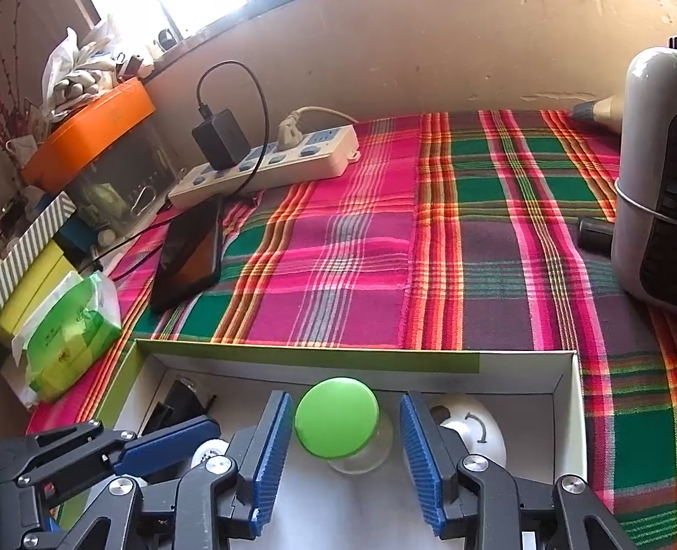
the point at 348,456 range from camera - 10.5 cm
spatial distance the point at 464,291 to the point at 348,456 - 11.1 cm
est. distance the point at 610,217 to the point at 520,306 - 11.3 cm
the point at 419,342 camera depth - 16.3 cm
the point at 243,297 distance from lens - 23.4 cm
